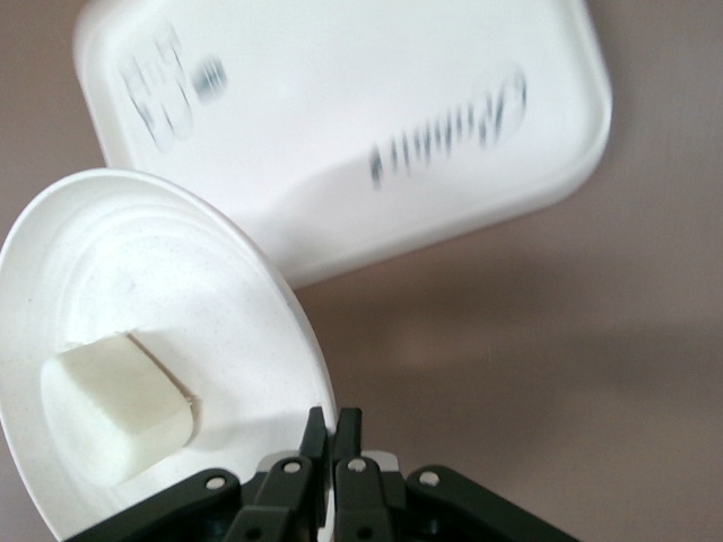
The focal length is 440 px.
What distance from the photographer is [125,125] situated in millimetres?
317

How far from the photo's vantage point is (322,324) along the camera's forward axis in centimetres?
26.8

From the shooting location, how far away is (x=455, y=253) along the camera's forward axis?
227 mm

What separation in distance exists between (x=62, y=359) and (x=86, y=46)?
0.254 meters

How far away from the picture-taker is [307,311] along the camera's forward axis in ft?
0.889

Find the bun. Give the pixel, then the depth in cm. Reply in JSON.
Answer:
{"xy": [114, 412], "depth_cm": 17.0}

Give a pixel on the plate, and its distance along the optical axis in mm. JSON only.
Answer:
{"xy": [216, 283], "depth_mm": 175}

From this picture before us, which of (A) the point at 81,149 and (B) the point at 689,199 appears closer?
(B) the point at 689,199

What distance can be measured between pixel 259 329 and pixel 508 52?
16.7 centimetres

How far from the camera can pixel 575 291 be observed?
0.205 m

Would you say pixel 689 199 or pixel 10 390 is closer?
pixel 689 199

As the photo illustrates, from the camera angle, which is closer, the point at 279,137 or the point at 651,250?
the point at 651,250

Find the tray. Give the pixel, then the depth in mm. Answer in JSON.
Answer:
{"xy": [362, 68], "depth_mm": 231}

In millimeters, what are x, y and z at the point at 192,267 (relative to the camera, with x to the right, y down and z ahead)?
(-70, -2, 178)

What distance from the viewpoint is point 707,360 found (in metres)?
0.186

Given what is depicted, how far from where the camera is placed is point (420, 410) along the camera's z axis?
24.7cm

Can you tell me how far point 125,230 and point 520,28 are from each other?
198 mm

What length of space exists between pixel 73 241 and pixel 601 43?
0.250 metres

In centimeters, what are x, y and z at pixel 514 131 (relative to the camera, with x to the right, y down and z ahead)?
(7.0, -6.6, 20.4)

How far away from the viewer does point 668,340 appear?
0.191 meters
